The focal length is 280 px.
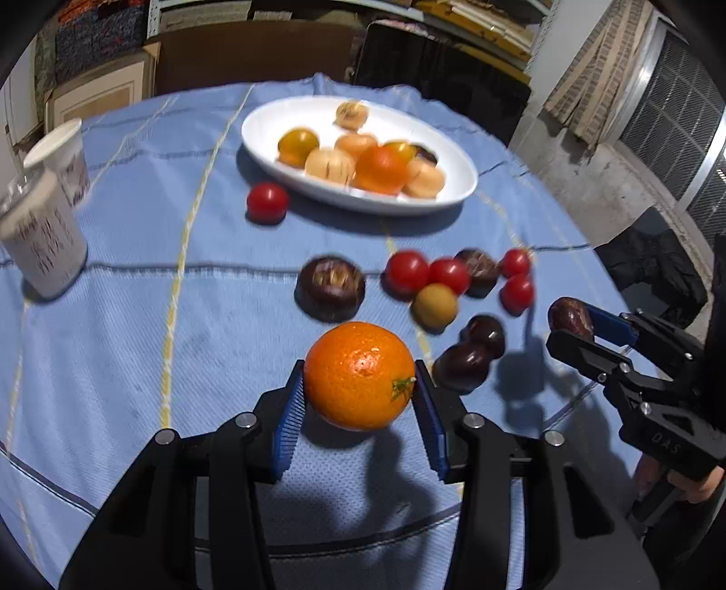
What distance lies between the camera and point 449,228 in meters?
0.252

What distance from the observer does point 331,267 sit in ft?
0.531

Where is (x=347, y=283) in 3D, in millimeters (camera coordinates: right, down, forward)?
(-6, -9, 158)

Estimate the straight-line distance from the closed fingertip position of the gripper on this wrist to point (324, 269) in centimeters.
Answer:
6.3

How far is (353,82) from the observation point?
982 mm

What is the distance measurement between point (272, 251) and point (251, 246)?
0.016 meters

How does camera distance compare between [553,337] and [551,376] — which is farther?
[551,376]

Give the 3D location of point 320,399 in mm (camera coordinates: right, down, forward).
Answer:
(-14, 36, 96)

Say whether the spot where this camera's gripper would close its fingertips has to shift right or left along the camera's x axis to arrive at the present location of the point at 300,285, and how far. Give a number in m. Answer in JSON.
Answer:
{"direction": "left", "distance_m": 0.033}

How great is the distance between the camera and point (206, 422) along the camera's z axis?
0.388 feet

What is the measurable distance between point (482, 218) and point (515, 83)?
1489 mm

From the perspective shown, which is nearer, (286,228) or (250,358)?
(250,358)

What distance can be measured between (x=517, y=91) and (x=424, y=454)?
1.755 m

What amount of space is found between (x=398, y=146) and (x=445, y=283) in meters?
0.152

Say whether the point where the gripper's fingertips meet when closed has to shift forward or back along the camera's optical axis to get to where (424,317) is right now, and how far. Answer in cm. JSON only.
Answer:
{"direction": "forward", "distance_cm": 4.7}

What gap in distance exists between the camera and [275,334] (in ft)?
0.507

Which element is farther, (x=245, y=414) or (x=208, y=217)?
(x=208, y=217)

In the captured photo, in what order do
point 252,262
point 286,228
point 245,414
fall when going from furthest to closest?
point 286,228
point 252,262
point 245,414

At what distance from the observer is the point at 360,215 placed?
22.8 cm

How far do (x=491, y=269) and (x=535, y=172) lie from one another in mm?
1608

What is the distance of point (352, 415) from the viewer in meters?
0.093

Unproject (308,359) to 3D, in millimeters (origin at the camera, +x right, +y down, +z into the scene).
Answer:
(-19, 23, 106)

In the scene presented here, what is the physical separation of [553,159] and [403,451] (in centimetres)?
171.2

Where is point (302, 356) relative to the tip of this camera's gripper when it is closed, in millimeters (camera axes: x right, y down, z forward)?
(-31, -3, 21)

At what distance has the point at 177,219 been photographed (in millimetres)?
181

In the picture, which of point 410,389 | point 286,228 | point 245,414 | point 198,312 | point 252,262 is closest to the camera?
point 245,414

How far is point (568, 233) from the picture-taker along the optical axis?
327mm
